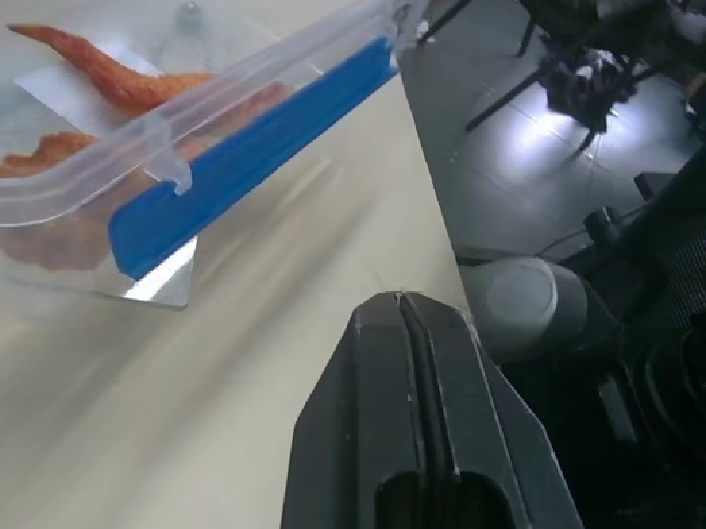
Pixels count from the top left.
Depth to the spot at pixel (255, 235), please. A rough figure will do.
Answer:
23 centimetres
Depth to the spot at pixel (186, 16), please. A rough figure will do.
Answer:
28 centimetres
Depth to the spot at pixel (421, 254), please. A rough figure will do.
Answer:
26 centimetres
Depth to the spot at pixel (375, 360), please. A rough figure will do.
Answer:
7 centimetres
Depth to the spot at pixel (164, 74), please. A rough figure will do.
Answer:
24 centimetres
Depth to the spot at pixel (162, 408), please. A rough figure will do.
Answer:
18 centimetres
